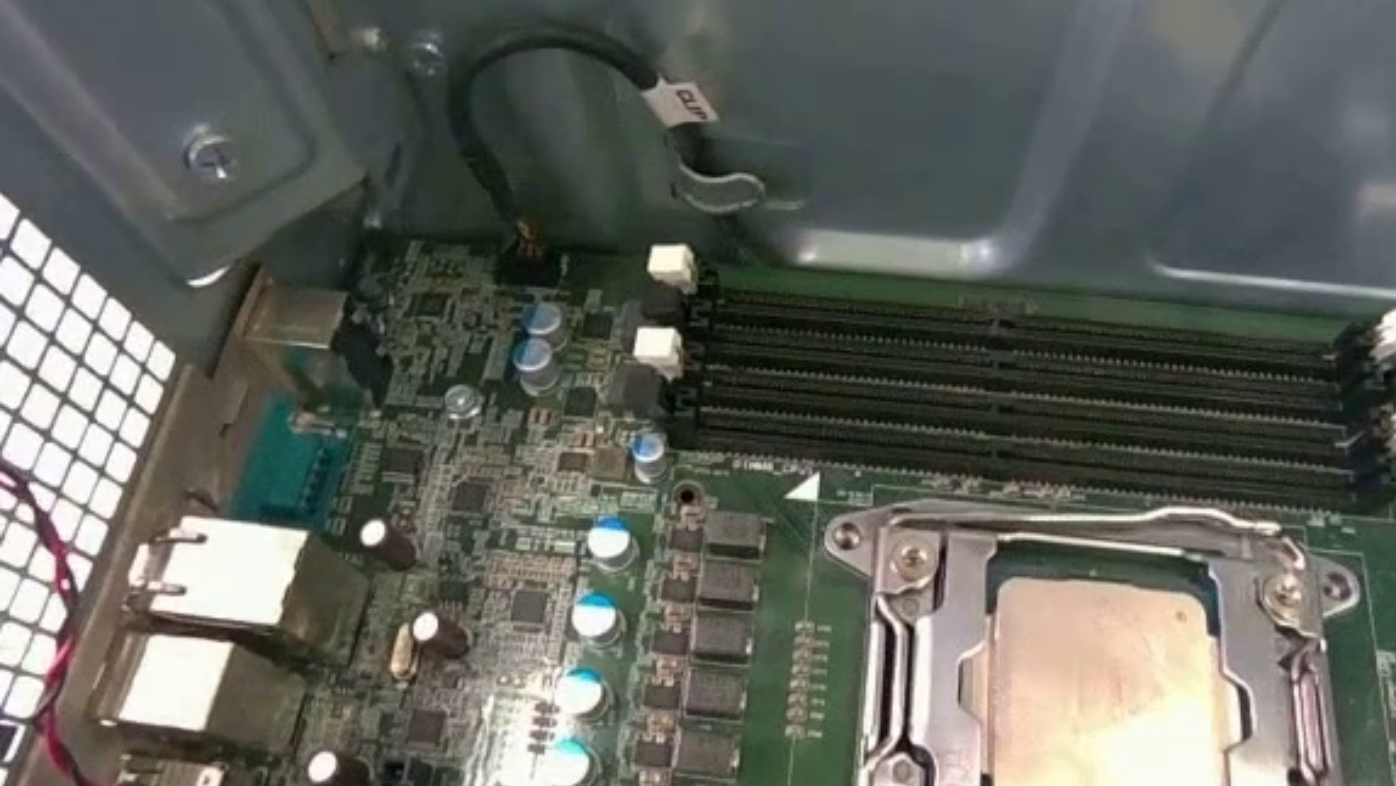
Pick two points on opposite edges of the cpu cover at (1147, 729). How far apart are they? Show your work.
Actual size ≈ 8.3 cm
Edge pixels: (861, 720), (1335, 736)
Size in the image = √((1335 − 861)² + (736 − 720)²) = 474 px
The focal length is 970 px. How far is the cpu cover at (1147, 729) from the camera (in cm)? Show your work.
Depth = focal length × actual size ÷ size in the image = 970 × 8.3 ÷ 474 = 17.0 cm
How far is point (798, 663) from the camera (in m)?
0.177
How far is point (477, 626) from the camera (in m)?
0.181
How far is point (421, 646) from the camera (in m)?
0.178
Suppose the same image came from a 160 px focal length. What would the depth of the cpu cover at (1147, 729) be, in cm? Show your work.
Depth = focal length × actual size ÷ size in the image = 160 × 8.3 ÷ 474 = 2.8 cm
